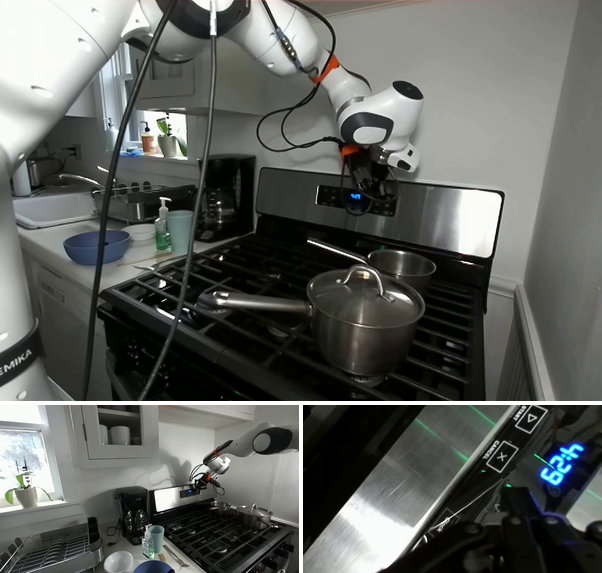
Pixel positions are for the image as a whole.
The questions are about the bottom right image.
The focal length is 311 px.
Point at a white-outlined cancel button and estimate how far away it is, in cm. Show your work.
Position in the image: (502, 456)
Edges: (493, 469), (511, 444)
Span in the image = √((511 − 493)² + (469 − 444)²) = 31 px
Physical span ≈ 1.9 cm
Depth = focal length × physical span / span in the image = 311 × 1.9 / 31 = 19.1 cm
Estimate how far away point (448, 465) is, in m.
0.201
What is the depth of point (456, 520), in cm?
18.6
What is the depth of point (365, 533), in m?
0.203
